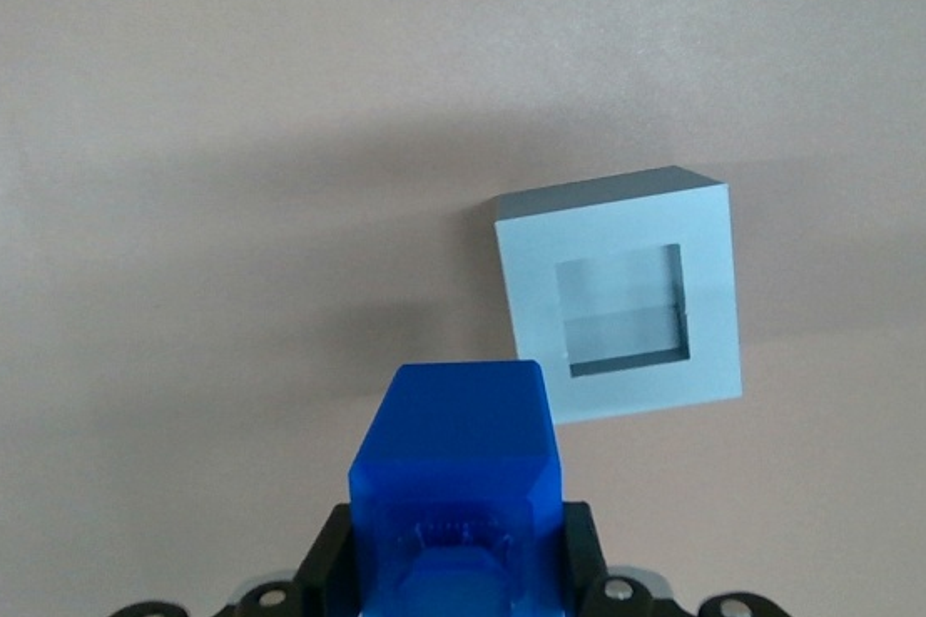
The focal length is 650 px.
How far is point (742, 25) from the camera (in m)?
0.30
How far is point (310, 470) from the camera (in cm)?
37.0
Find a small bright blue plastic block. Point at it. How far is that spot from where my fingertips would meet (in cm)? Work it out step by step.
Where the fingertips would meet: pixel (466, 518), depth ≈ 15.5 cm
Small bright blue plastic block: pixel (457, 480), depth ≈ 14.4 cm
Ahead = object depth - fingertip depth = 14.4 - 15.5 = -1.1 cm
Right of the fingertips ≈ -0.1 cm
Down from the fingertips ≈ -1.2 cm
Total distance = √(ahead² + right² + down²) = √((-1.1)² + (-0.1)² + (-1.2)²) = 1.6 cm
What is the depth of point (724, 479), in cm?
37.1
